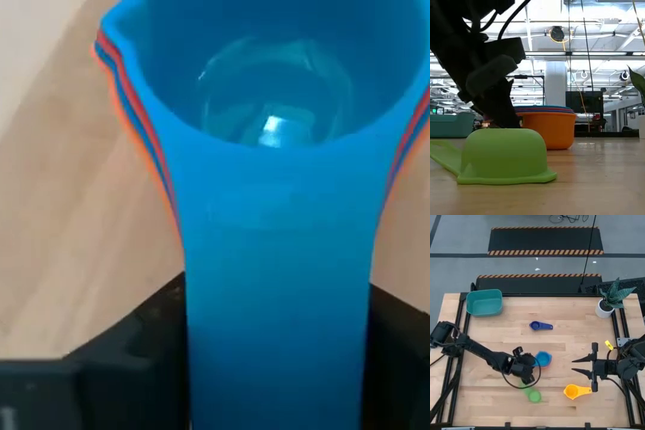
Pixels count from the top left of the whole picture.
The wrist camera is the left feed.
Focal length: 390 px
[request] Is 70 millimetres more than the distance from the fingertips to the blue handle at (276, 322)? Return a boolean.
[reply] true
